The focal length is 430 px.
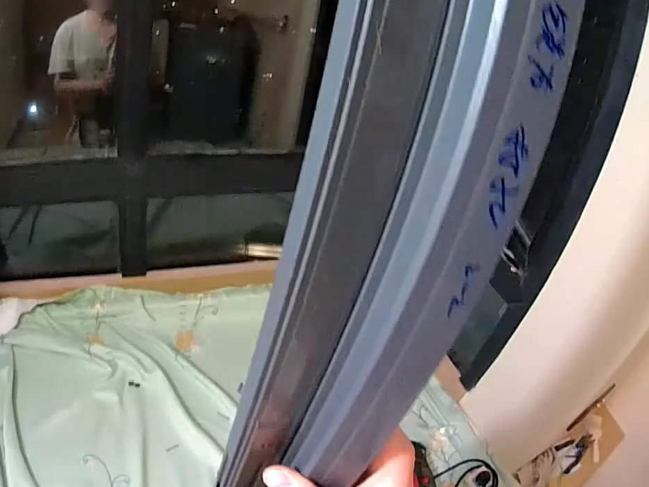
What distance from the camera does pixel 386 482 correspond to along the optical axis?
0.219 metres

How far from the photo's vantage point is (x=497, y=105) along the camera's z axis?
0.378 ft

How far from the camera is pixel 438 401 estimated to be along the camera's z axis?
1.018 m

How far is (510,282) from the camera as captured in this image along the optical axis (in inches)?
35.92

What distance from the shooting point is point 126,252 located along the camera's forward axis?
39.60 inches

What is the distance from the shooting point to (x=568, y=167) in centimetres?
74.4

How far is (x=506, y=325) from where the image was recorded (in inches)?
36.14

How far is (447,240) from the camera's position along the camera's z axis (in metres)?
0.137

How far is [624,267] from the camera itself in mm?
659
